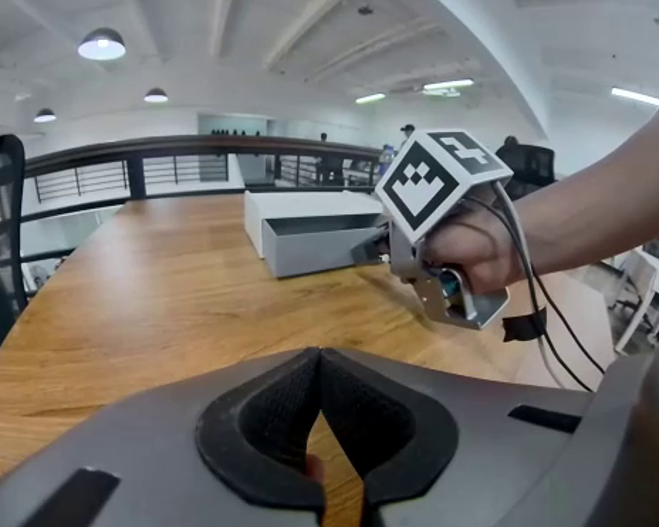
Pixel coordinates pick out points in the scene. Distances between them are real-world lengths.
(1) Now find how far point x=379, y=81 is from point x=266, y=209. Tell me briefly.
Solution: Best guess: 6.20 m.
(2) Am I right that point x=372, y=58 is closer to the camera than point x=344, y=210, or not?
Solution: No
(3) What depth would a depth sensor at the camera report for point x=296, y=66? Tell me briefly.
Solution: Depth: 4.14 m.
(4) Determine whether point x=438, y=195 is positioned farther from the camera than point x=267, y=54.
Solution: No
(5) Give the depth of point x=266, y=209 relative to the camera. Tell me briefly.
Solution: Roughly 0.33 m from the viewpoint.
